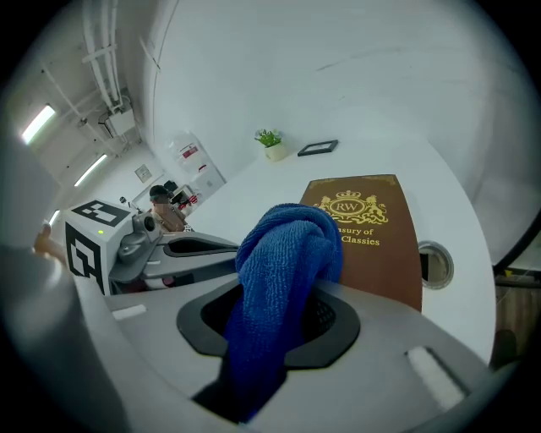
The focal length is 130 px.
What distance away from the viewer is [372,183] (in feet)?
0.530

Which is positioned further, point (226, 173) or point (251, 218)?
point (226, 173)

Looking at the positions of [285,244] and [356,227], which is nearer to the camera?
[285,244]

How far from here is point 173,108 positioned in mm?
957

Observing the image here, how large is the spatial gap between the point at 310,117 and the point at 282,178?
0.319 m

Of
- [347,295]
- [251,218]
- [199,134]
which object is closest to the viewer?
[347,295]

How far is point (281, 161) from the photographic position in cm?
56.7

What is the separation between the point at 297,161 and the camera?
0.491 metres

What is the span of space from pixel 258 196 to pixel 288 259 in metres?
0.339

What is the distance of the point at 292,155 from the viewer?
57.6 centimetres

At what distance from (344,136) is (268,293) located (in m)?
0.597

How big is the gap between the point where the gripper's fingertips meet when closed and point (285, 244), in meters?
0.050

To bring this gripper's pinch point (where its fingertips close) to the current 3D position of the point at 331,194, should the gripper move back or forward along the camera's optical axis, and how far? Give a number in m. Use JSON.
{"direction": "forward", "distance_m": 0.077}

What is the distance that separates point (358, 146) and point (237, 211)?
472 mm

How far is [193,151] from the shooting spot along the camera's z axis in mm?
1118

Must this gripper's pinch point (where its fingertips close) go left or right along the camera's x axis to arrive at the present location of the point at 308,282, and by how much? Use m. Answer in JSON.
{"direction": "right", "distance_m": 0.028}

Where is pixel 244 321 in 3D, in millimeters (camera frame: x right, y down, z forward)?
(-16, 65, 60)

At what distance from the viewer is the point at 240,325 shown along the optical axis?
0.060 meters

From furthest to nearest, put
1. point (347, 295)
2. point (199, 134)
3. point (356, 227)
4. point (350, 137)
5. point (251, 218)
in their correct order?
point (199, 134)
point (350, 137)
point (251, 218)
point (356, 227)
point (347, 295)

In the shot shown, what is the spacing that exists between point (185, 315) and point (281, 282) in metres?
0.051

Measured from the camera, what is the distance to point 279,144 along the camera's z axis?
0.562 meters

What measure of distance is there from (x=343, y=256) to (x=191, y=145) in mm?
1509

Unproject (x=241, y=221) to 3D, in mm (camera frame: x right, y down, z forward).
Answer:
(-80, 29, 329)

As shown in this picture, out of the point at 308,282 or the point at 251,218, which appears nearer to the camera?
the point at 308,282

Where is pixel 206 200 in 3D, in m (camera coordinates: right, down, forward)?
(-0.339, -0.053, 0.618)

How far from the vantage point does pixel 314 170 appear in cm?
37.3

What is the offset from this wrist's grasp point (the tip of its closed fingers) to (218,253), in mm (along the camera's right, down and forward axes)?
(-49, -9, 18)
